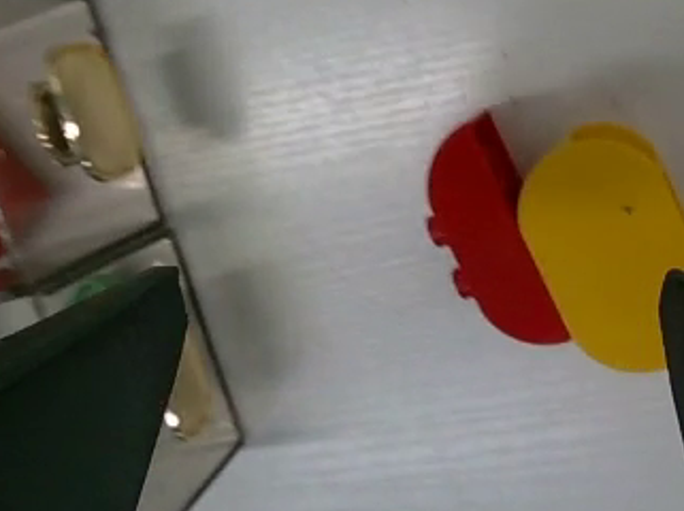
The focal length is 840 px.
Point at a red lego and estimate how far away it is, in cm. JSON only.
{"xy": [471, 177], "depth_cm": 21.7}
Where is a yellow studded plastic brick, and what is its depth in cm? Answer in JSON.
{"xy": [599, 216], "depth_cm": 20.9}
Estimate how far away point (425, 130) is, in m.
0.247
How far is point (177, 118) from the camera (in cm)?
26.4
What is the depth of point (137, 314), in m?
0.129
